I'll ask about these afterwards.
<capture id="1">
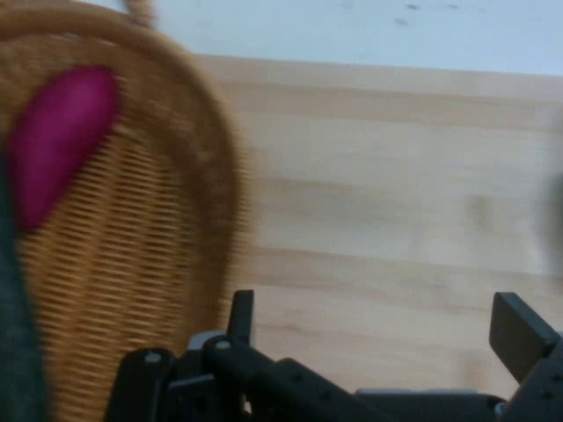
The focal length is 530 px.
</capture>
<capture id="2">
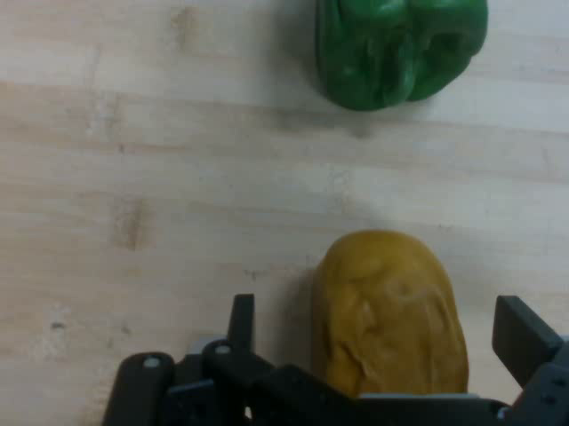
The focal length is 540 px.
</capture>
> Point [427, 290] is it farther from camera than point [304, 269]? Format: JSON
{"estimate": false}
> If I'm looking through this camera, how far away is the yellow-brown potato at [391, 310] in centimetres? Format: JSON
{"estimate_cm": 16.6}
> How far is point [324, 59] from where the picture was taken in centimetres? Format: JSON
{"estimate_cm": 22.0}
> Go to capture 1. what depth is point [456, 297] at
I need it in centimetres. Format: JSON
{"estimate_cm": 32.2}
